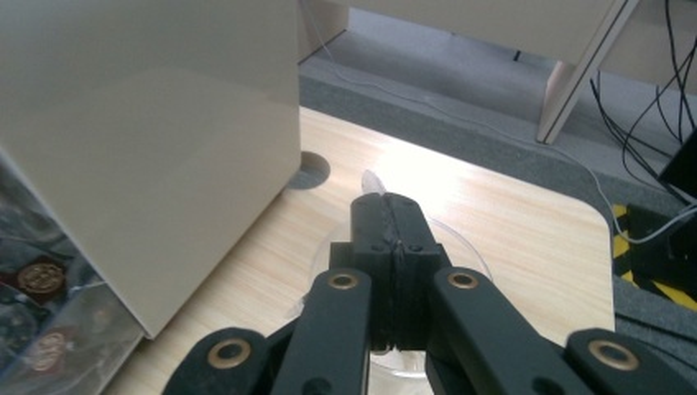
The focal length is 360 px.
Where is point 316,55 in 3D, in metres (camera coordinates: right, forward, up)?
(-0.163, 1.850, 0.736)

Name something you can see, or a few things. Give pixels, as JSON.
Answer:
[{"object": "thin clear plastic cup", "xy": [447, 247]}]

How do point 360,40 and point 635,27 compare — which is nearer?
point 635,27

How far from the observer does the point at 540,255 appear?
264 mm

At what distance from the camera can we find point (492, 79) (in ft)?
5.869

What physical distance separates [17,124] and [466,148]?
145.5cm

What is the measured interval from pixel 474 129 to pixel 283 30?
1.454 m

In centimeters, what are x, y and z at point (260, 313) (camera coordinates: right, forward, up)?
(-5.3, 21.8, -7.1)

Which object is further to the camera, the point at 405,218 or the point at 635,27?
the point at 635,27

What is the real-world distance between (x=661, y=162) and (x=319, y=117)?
5.472ft

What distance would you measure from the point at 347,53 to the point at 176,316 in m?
1.872

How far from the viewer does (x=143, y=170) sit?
0.454 feet

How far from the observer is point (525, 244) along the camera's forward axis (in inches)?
10.66

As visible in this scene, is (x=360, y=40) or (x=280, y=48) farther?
(x=360, y=40)

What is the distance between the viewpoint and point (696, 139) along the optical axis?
1016mm

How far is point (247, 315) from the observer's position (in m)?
0.217

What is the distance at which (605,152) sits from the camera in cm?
146.0

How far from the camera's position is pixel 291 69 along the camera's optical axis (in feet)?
0.704
